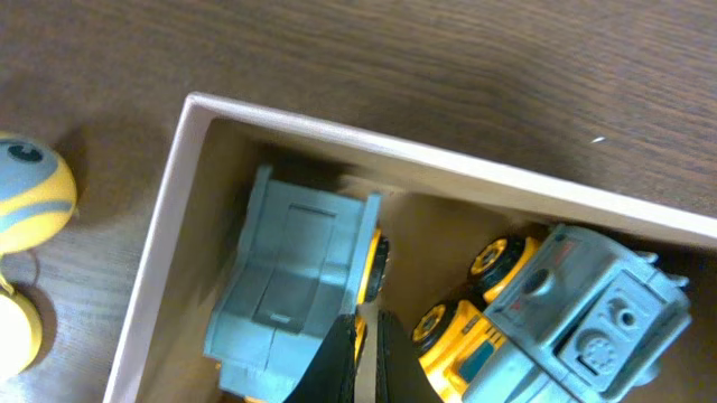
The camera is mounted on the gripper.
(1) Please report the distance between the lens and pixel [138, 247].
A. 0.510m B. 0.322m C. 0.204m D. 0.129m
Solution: C
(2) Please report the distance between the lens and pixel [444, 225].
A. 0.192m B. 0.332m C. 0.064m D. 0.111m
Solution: A
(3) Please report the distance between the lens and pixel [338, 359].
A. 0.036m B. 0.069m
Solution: B
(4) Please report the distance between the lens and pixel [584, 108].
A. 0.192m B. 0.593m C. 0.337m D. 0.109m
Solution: A
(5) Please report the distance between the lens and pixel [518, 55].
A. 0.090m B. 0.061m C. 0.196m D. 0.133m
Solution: C
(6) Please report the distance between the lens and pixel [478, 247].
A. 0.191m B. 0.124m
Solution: A
